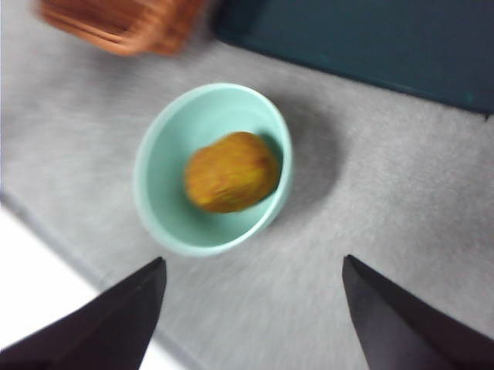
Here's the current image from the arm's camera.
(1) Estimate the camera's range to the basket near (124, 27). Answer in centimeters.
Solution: I'd say 38.0 cm.
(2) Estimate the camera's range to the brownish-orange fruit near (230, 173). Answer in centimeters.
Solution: I'd say 24.3 cm.
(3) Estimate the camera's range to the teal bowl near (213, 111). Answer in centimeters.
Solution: I'd say 27.2 cm.
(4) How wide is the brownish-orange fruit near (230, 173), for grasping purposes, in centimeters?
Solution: Maybe 7.0 cm.
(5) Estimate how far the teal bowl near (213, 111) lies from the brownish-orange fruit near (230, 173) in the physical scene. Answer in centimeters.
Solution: Roughly 5.9 cm in a straight line.
